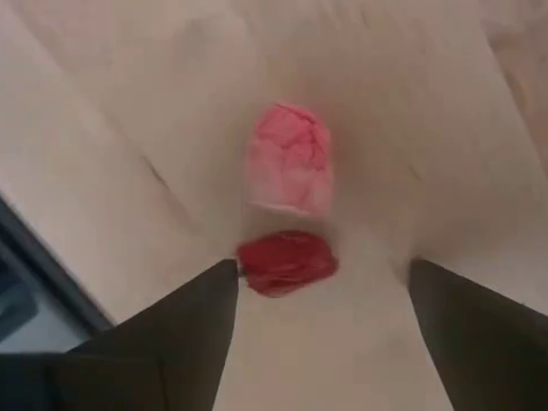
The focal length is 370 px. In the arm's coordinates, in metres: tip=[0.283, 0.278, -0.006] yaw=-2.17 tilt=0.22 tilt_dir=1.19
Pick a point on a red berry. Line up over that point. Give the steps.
Red berry: at (288, 262)
Where the gripper would land: (330, 269)
Error right in the image ~ -0.013 m
Error up in the image ~ 0.002 m
Image right, in the arm's axes = (cos(yaw), sin(yaw)) = (cos(-2.17), sin(-2.17)) = (-0.564, -0.826)
Image up, in the arm's axes = (-sin(yaw), cos(yaw)) = (0.826, -0.564)
Move = error right * image right + error up * image up = -0.013 * (-0.564, -0.826) + 0.002 * (0.826, -0.564) = (0.009, 0.010) m
Target = tip + move = (0.283, 0.278) + (0.009, 0.010) = (0.292, 0.288) m
Distance to move = sqrt(0.009**2 + 0.010**2) = 0.013 m
Lined up before moving (within 0.02 m)? 0.013 < 0.02, so yes
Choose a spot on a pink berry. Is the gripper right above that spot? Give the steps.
Pink berry: at (289, 171)
Where the gripper would land: (330, 269)
Error right in the image ~ -0.011 m
Error up in the image ~ 0.031 m
Image right, in the arm's axes = (cos(yaw), sin(yaw)) = (cos(-2.17), sin(-2.17)) = (-0.564, -0.826)
Image up, in the arm's axes = (-sin(yaw), cos(yaw)) = (0.826, -0.564)
Move = error right * image right + error up * image up = -0.011 * (-0.564, -0.826) + 0.031 * (0.826, -0.564) = (0.032, -0.008) m
Target = tip + move = (0.283, 0.278) + (0.032, -0.008) = (0.315, 0.270) m
Distance to move = sqrt(0.032**2 + (-0.008)**2) = 0.033 m
Lined up (within 0.02 m)? 0.033 >= 0.02, so no
